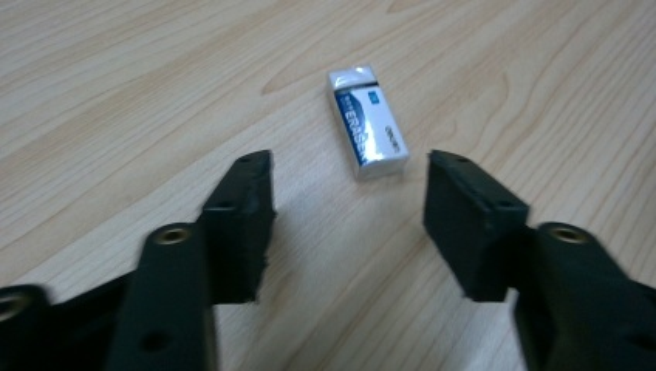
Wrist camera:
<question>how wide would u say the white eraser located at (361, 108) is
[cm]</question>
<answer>1.8 cm.</answer>
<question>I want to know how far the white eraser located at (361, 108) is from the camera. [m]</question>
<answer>0.122 m.</answer>
